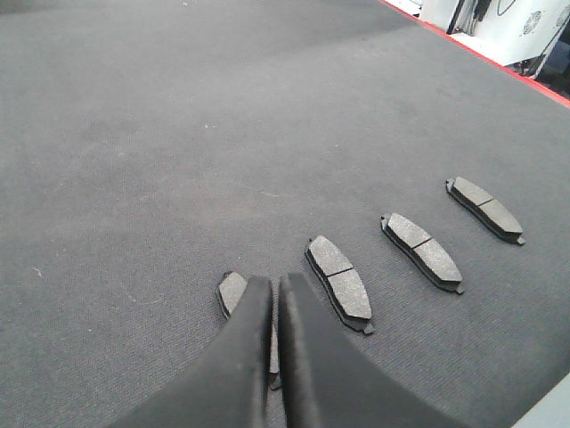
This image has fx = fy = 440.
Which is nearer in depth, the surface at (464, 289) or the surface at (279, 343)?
the surface at (279, 343)

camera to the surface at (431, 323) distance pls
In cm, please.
41.5 cm

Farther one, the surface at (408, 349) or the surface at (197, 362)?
the surface at (408, 349)

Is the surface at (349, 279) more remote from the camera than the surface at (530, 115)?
no

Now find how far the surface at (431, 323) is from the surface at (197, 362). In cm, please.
38.7 cm

